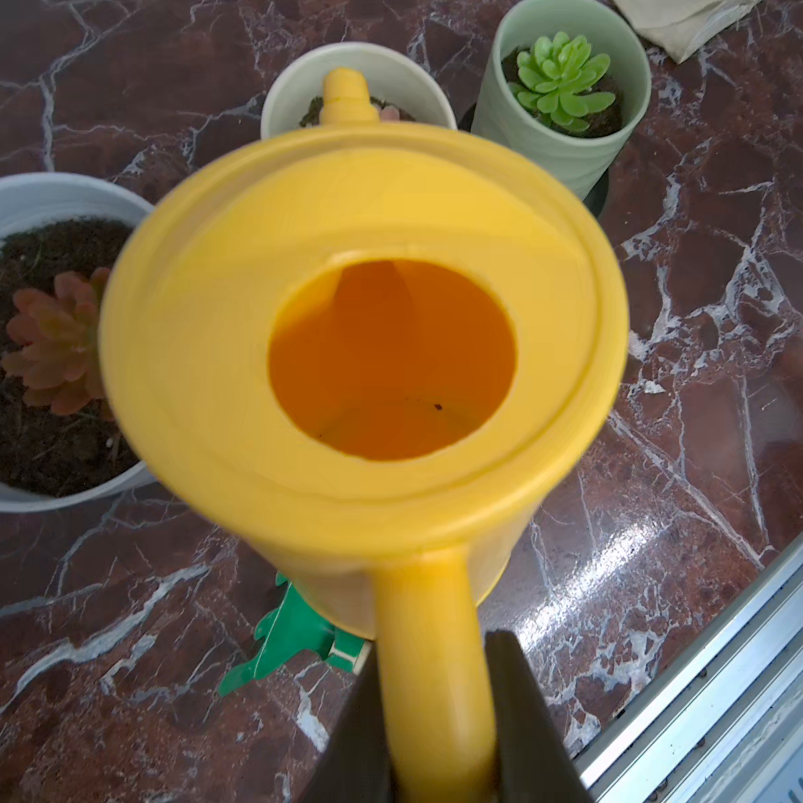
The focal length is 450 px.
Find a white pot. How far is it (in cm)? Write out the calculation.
Pixel: (574, 157)
Endpoints: (493, 42), (635, 127)
Span in pixels = sqrt((635 - 493)^2 + (127 - 42)^2) = 165 px
Real span: about 10.3 cm
Depth = focal length * real span / span in pixels = 450 * 10.3 / 165 = 28.1 cm
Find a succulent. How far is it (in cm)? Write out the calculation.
Pixel: (561, 71)
Endpoints: (528, 50), (601, 110)
Span in pixels = sqrt((601 - 528)^2 + (110 - 50)^2) = 94 px
Real span: about 5.8 cm
Depth = focal length * real span / span in pixels = 450 * 5.8 / 94 = 27.8 cm
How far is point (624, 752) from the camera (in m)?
0.298
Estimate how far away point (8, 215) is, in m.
0.195
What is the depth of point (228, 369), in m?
0.068
